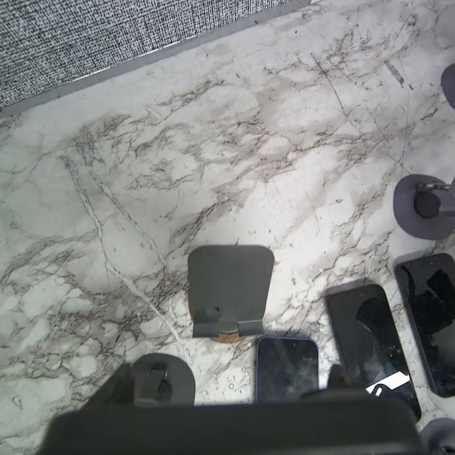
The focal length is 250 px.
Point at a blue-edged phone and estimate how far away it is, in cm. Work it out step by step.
Location: (287, 367)
Edges: (255, 368), (318, 368)
Size in the image = 318 - 255 = 63 px
Actual size ~ 7.1 cm
Depth = focal length * actual size / size in the image = 250 * 7.1 / 63 = 28.2 cm
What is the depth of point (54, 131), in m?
0.338
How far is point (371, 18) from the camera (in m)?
0.371
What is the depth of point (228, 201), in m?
0.324
